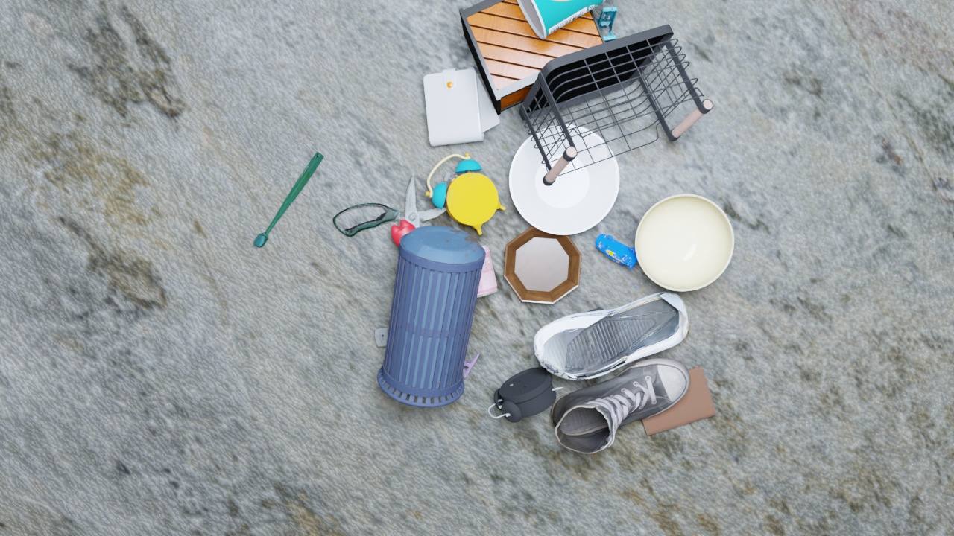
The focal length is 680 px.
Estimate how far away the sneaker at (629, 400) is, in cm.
108.0
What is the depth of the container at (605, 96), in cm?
99.6
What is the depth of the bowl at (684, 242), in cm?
108.4
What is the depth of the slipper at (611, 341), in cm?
110.9
